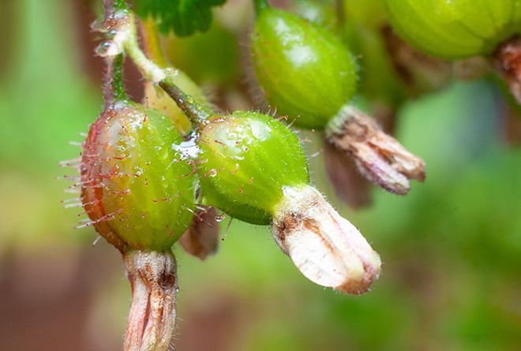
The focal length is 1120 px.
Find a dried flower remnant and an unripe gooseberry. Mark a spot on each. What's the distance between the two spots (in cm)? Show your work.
Dried flower remnant: pixel (324, 242), depth: about 7.6 cm
Unripe gooseberry: pixel (136, 178), depth: about 7.9 cm
Difference in the image plane: about 1.4 cm
Depth difference = 7.9 - 7.6 = 0.3 cm
Total distance = sqrt(difference in the image plane^2 + depth difference^2) = sqrt(1.4^2 + 0.3^2) = 1.4 cm
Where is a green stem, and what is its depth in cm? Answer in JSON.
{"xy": [163, 76], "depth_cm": 8.0}
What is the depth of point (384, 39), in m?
0.100
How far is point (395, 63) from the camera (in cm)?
10.1
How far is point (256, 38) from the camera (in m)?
0.090
